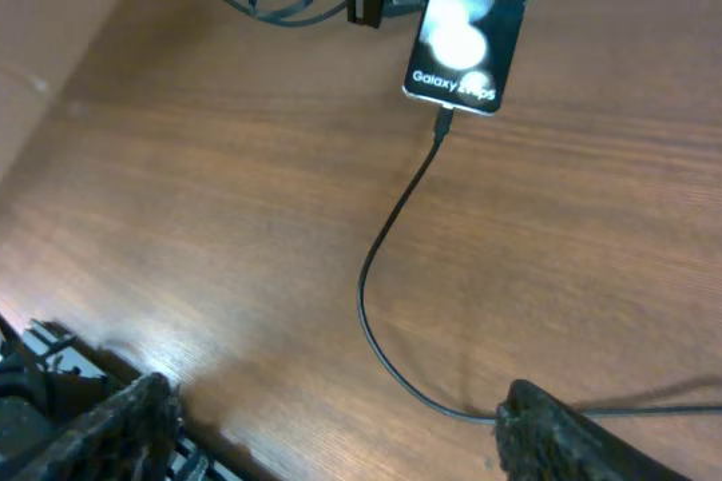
**Along the approach direction, how far must the gripper still advance to reach the phone?**
0.262 m

**image from the wrist: is it up or down to get on the phone**
up

**How far apart sideways are the gripper tips and the phone, and in what direction?**
0.086 m to the right

